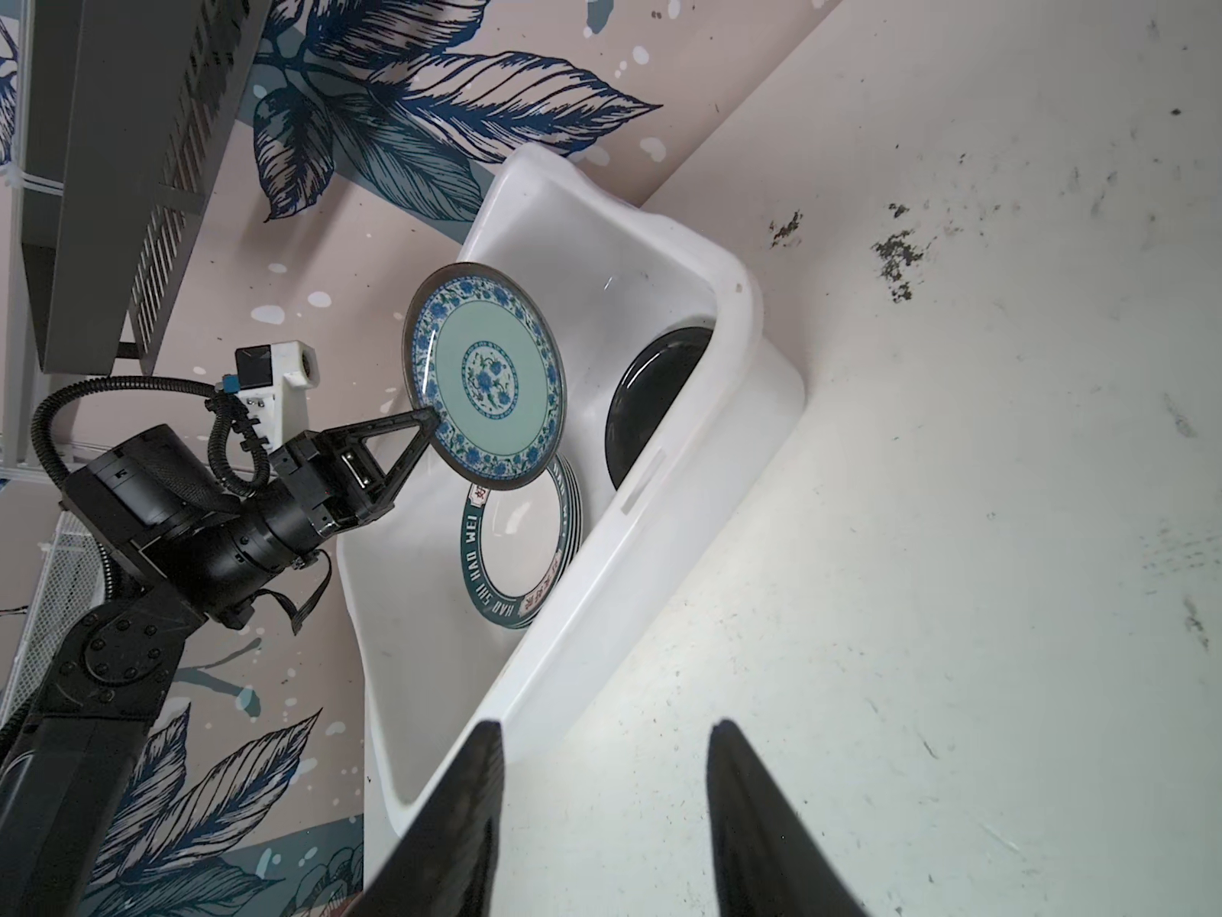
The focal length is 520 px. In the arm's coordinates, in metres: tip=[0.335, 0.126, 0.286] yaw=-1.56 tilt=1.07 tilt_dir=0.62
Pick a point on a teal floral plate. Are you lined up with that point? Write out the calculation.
Teal floral plate: at (481, 358)
Going straight down, the gripper lands at: (972, 674)
Gap right in the image ~ -0.229 m
Gap up in the image ~ 0.202 m
Image right, in the arm's axes = (cos(yaw), sin(yaw)) = (cos(-1.56), sin(-1.56)) = (0.011, -1.000)
Image up, in the arm's axes = (-sin(yaw), cos(yaw)) = (1.000, 0.011)
Move = gap right * image right + gap up * image up = -0.229 * (0.011, -1.000) + 0.202 * (1.000, 0.011) = (0.199, 0.231) m
New position = tip + move = (0.335, 0.126) + (0.199, 0.231) = (0.534, 0.357) m
Distance to move = sqrt(0.199**2 + 0.231**2) = 0.305 m
Lined up (within 0.02 m)? 0.305 >= 0.02, so no
